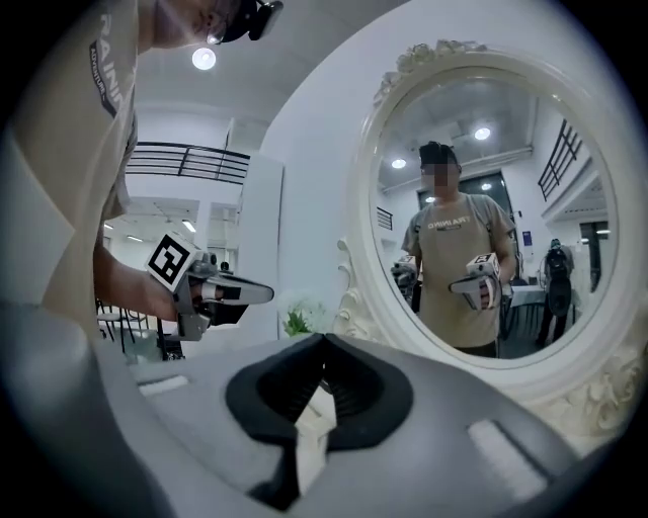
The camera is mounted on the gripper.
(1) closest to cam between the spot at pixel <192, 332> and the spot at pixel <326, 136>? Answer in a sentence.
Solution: The closer one is the spot at pixel <192, 332>.
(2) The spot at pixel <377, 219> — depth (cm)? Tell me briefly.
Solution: Roughly 33.0 cm from the viewpoint.
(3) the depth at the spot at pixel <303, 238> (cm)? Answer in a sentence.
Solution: That's 64.7 cm.
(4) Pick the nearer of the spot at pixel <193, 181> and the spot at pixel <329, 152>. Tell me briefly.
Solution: The spot at pixel <329, 152>, by the look of it.
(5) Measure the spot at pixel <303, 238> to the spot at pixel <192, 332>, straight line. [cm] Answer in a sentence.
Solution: I get 52.7 cm.
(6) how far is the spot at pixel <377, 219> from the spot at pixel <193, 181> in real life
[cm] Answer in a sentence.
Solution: My estimate is 388.2 cm.
